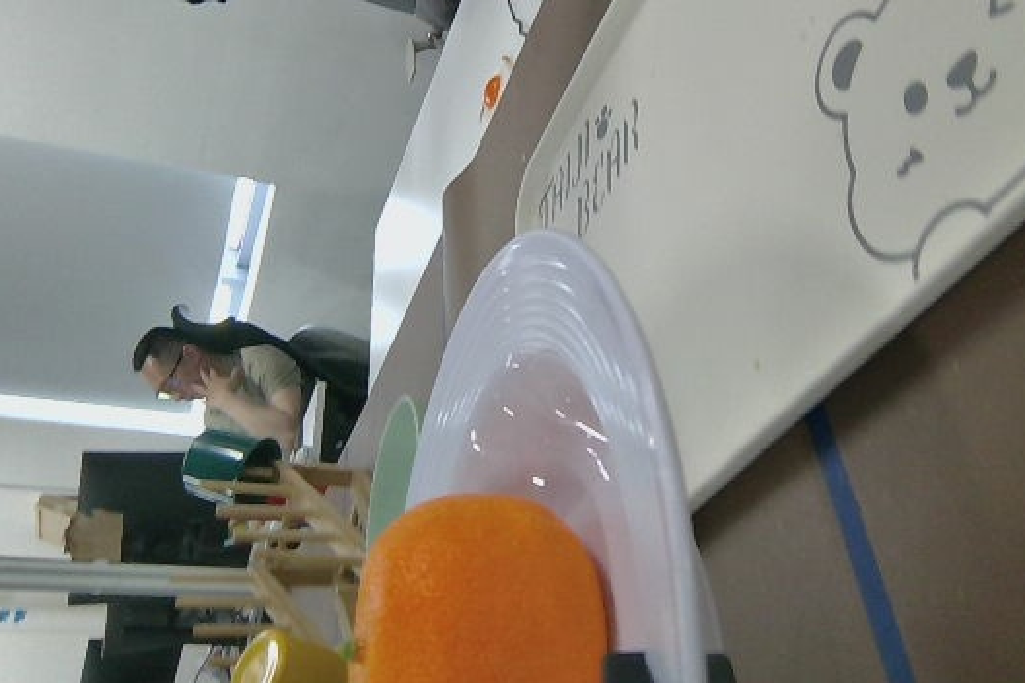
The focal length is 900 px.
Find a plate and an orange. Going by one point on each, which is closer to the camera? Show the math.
Plate: pixel (545, 407), depth ≈ 24.0 cm
Orange: pixel (481, 592), depth ≈ 19.2 cm
Compare the depths: 19.2 < 24.0
Closer to the camera: orange
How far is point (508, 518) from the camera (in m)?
0.210
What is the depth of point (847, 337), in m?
0.279
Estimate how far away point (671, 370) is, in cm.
37.7
